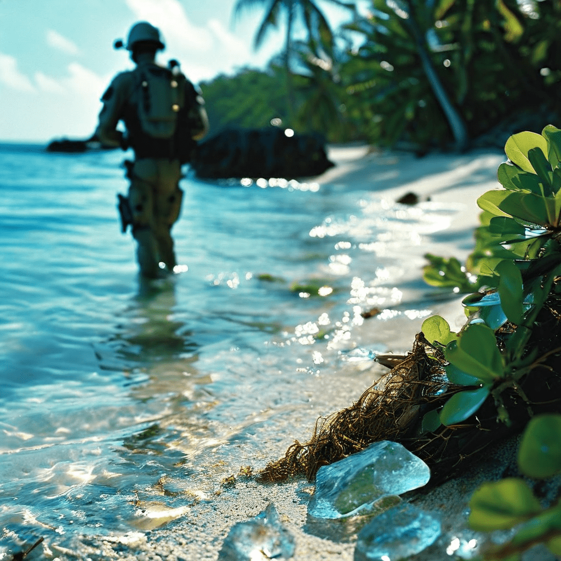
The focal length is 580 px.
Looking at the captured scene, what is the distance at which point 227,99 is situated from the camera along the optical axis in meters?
51.9

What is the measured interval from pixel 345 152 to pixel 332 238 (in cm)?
1584

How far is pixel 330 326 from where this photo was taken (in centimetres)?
332

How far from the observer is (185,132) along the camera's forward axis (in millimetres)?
4754

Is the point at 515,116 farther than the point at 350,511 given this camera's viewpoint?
Yes

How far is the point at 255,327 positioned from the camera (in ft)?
11.6

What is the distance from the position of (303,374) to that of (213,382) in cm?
41

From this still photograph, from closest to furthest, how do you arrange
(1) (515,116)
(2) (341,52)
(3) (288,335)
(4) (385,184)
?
(3) (288,335), (4) (385,184), (1) (515,116), (2) (341,52)

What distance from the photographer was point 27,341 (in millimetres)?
3383

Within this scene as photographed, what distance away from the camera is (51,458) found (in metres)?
1.95

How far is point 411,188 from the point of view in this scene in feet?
35.7

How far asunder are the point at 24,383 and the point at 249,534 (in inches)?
79.1

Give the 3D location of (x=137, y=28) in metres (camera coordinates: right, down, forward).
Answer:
(-1.12, -1.97, 4.53)

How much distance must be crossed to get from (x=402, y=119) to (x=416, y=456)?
48.5ft

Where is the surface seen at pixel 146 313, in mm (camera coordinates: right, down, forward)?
(-928, 229, 4004)

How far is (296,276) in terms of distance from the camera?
4891 millimetres

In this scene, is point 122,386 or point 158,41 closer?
point 122,386

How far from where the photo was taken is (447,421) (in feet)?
3.57

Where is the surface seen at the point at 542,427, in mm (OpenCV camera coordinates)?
(309, 174, 686)

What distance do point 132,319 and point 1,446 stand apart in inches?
71.0

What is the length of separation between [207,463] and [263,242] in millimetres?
4975

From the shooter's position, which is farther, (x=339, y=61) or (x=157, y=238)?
(x=339, y=61)

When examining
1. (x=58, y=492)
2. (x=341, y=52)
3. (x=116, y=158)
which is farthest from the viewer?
(x=341, y=52)
